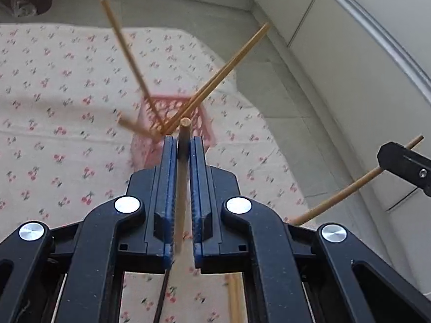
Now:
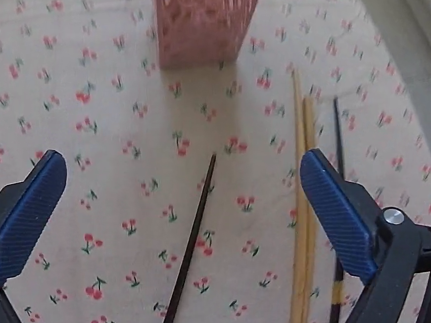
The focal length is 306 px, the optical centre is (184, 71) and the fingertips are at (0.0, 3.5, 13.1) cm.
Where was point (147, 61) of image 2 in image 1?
[129, 180]
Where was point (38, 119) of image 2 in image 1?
[53, 212]
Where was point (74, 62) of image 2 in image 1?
[78, 176]
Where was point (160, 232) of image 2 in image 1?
[141, 287]
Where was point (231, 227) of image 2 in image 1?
[187, 285]
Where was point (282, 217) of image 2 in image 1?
[218, 279]
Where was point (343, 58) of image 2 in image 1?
[258, 182]
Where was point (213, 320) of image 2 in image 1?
out of view
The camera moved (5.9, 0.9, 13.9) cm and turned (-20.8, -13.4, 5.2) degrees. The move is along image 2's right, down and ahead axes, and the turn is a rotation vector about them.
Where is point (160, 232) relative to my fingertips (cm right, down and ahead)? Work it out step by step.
Match in image 1: (141, 287)
Lens distortion: too large to triangulate
Estimated depth: about 19.5 cm
Right of the camera: about -1.8 cm
Down from the camera: about 11.4 cm
Offset = (right, down, depth) - fingertips = (-1.8, 11.4, 19.5) - (0.0, 3.5, 13.1) = (-1.8, 7.9, 6.4) cm
Between the fingers? no
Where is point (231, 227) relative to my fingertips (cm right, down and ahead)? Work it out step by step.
Match in image 1: (187, 285)
Lens distortion: too large to triangulate
Estimated depth: about 19.8 cm
Right of the camera: about 3.4 cm
Down from the camera: about 11.3 cm
Offset = (right, down, depth) - fingertips = (3.4, 11.3, 19.8) - (0.0, 3.5, 13.1) = (3.4, 7.8, 6.7) cm
Between the fingers? no
